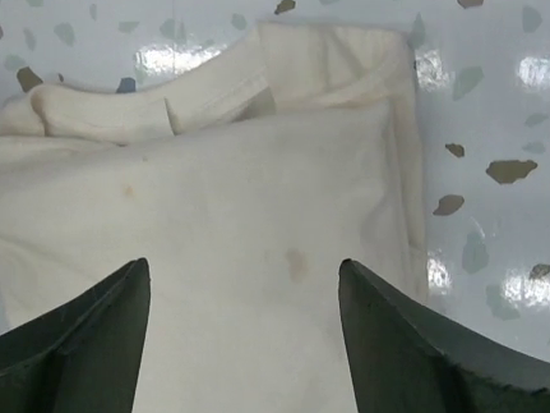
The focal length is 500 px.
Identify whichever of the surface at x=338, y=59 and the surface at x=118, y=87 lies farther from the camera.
surface at x=118, y=87
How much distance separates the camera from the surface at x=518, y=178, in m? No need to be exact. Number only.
0.22
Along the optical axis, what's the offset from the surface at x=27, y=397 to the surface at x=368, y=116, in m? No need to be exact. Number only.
0.14
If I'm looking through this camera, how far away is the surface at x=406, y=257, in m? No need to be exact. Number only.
0.23
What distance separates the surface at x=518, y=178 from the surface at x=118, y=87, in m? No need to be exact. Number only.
0.21
